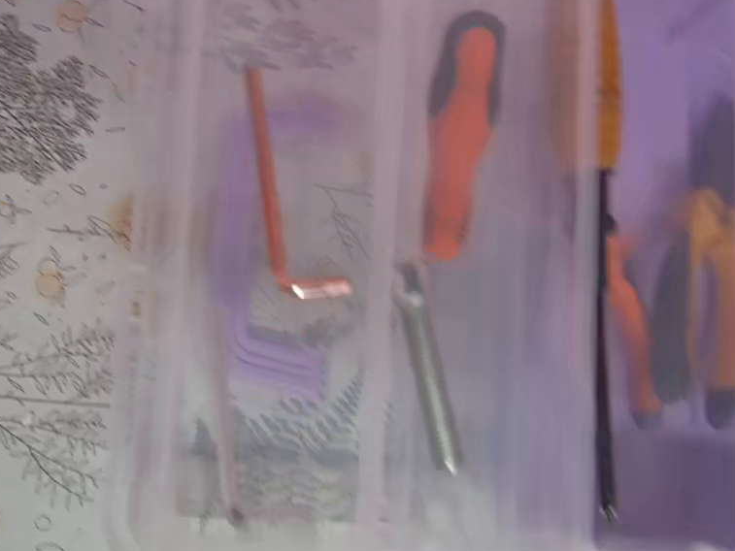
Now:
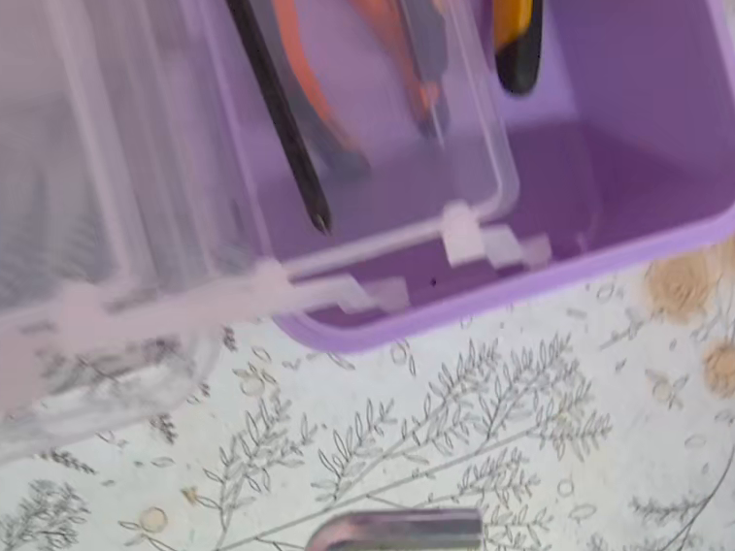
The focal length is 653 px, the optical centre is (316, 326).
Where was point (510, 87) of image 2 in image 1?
[713, 423]
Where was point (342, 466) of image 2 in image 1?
out of view
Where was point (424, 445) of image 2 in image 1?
out of view
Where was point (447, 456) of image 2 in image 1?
out of view
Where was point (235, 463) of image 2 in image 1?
out of view
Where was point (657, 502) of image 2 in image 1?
out of view
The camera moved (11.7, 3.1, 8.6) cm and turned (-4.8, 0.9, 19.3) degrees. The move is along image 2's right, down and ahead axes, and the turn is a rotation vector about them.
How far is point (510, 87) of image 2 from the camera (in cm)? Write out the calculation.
In image 1: (713, 423)
Lens distortion: small, but non-square pixels can throw off triangulation
Depth ≈ 23.3 cm
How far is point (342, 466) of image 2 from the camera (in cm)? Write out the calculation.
In image 1: out of view, so can't triangulate
Depth ≈ 24.2 cm
